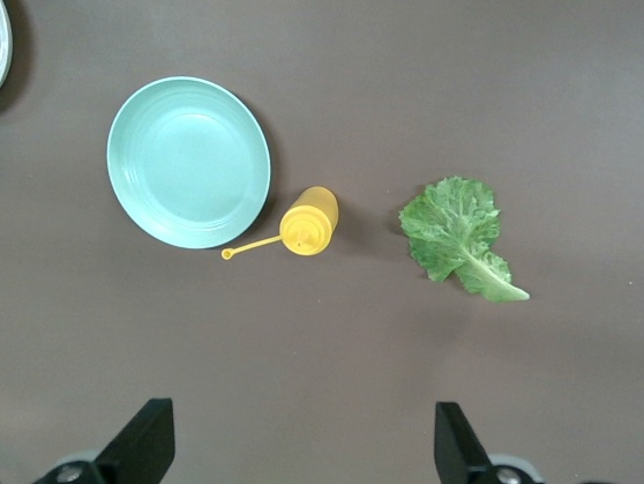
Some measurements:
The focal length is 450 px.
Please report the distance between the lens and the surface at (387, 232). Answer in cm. 54.5 cm
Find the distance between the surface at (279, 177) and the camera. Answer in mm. 545 mm
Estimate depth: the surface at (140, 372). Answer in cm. 63.6 cm
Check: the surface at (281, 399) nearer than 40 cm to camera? no
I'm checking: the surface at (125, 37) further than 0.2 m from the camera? yes
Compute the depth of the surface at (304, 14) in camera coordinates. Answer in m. 0.497 m
